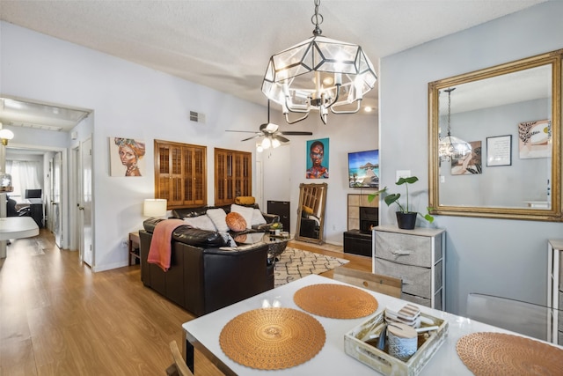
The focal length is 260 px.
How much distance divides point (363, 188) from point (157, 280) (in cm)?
410

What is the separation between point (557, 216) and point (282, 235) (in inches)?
115

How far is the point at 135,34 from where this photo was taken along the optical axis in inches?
126

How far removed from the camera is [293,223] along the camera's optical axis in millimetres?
6715

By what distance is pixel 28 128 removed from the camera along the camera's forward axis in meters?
5.43

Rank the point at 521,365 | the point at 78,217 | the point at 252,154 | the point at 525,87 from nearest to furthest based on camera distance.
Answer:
the point at 521,365
the point at 525,87
the point at 78,217
the point at 252,154

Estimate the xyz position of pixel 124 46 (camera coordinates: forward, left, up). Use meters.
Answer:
(3.52, 2.15, 1.94)

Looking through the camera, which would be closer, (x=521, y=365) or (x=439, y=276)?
(x=521, y=365)

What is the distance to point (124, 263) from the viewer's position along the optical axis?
413cm

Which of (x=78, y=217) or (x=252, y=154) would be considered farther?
(x=252, y=154)

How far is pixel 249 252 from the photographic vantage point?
8.50 feet

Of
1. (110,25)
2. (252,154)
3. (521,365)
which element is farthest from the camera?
(252,154)

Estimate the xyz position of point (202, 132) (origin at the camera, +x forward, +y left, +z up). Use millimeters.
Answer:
(5148, 1578, 1111)

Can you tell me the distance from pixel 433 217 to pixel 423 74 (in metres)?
1.58

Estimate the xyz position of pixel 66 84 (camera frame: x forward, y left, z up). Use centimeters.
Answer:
(350, 293, 142)

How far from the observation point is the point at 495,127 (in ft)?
8.00

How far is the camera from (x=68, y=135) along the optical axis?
567cm

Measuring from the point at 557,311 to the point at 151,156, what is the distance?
487 cm

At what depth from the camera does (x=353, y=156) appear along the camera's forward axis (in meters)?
5.46

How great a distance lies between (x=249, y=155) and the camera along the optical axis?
20.1 ft

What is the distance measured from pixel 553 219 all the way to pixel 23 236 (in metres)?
4.24

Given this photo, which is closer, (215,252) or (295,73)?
(295,73)

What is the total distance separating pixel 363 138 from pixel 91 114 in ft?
15.9
